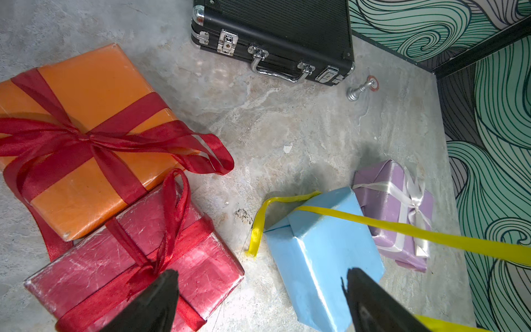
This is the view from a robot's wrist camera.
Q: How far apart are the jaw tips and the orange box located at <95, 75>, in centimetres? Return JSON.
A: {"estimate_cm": 23.1}
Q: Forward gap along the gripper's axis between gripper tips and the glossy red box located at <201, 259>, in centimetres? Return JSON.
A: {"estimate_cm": 7.2}
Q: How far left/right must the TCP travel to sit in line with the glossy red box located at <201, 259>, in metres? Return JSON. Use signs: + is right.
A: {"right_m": -0.063}
